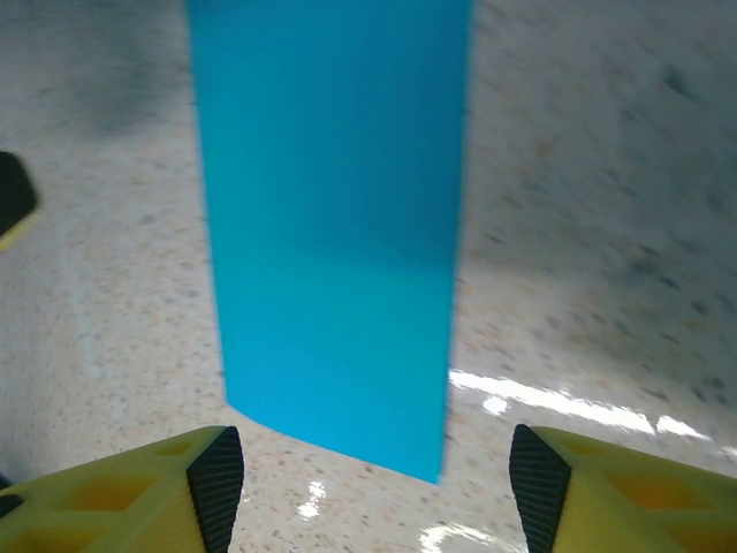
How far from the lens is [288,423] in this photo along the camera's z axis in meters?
0.18

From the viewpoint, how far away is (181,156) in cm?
17.3

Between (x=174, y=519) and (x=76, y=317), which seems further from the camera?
(x=76, y=317)

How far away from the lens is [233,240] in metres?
0.17

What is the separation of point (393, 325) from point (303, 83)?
0.255ft

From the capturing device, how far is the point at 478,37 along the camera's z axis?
0.10m

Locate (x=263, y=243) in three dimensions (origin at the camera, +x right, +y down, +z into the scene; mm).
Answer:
(-38, -13, 161)

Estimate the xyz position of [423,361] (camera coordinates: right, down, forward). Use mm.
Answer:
(16, 24, 136)

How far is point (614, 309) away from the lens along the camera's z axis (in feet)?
0.34

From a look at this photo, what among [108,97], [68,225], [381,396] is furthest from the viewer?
[68,225]

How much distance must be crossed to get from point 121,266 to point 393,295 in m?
0.15

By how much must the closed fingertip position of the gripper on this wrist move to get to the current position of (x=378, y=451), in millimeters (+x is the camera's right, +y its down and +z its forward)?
(1, 24, 62)

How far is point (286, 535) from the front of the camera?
19.9cm

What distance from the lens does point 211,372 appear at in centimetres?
19.9

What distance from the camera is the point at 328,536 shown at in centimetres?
18.3

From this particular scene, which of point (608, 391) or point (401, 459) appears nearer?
point (608, 391)

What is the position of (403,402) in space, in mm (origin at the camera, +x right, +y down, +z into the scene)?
(11, 39, 144)

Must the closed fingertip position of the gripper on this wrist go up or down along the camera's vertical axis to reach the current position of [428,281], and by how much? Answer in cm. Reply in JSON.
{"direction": "up", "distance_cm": 3.4}

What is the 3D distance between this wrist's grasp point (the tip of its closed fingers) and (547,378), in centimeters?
5.1

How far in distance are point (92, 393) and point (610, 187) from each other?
11.66 inches

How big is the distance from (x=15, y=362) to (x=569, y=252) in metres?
0.39

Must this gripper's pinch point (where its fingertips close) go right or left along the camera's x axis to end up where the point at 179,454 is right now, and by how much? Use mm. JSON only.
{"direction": "left", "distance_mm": 34}

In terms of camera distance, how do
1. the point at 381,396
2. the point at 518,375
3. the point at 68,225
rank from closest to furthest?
the point at 518,375
the point at 381,396
the point at 68,225

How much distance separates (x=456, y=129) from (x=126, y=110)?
14.6 cm

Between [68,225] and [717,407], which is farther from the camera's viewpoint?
[68,225]

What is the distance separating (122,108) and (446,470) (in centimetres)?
18.8

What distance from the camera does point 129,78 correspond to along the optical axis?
0.18 metres
